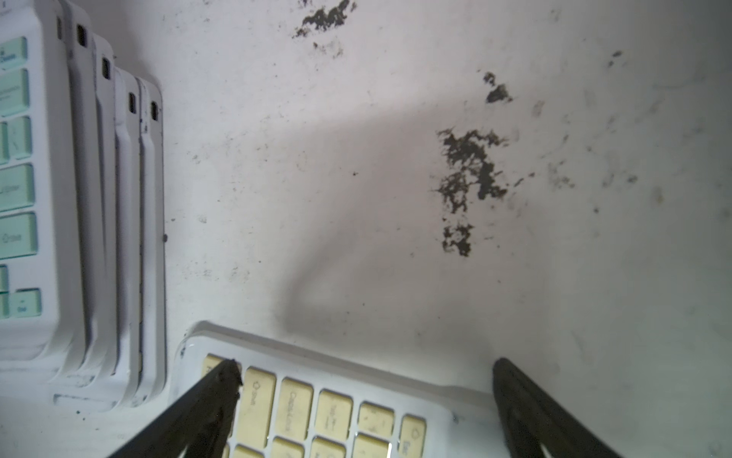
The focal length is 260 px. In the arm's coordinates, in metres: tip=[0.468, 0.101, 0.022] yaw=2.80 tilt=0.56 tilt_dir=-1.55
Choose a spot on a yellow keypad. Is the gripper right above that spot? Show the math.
Yellow keypad: at (334, 404)
Where the gripper would land: (371, 360)
Gap right in the image ≈ -0.016 m
Gap up in the image ≈ -0.018 m
Image right, in the arm's axes = (cos(yaw), sin(yaw)) = (cos(2.80), sin(2.80)) = (-0.942, 0.335)
Image up, in the arm's axes = (-sin(yaw), cos(yaw)) = (-0.335, -0.942)
Move = gap right · image right + gap up · image up = -0.016 · (-0.942, 0.335) + (-0.018) · (-0.335, -0.942) = (0.021, 0.012) m
Target = tip + move = (0.468, 0.101) + (0.021, 0.012) = (0.489, 0.113) m
Distance to move = √(0.021² + 0.012²) = 0.024 m
Lined up (within 0.02 m)? 0.024 ≥ 0.02, so no
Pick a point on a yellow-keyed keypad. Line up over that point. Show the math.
Yellow-keyed keypad: at (296, 393)
Where the gripper would land: (371, 360)
Gap right in the image ≈ -0.033 m
Gap up in the image ≈ -0.016 m
Image right, in the arm's axes = (cos(yaw), sin(yaw)) = (cos(2.80), sin(2.80)) = (-0.942, 0.335)
Image up, in the arm's axes = (-sin(yaw), cos(yaw)) = (-0.335, -0.942)
Move = gap right · image right + gap up · image up = -0.033 · (-0.942, 0.335) + (-0.016) · (-0.335, -0.942) = (0.036, 0.004) m
Target = tip + move = (0.468, 0.101) + (0.036, 0.004) = (0.504, 0.105) m
Distance to move = √(0.036² + 0.004²) = 0.036 m
Lined up before moving (within 0.02 m)? 0.036 ≥ 0.02, so no
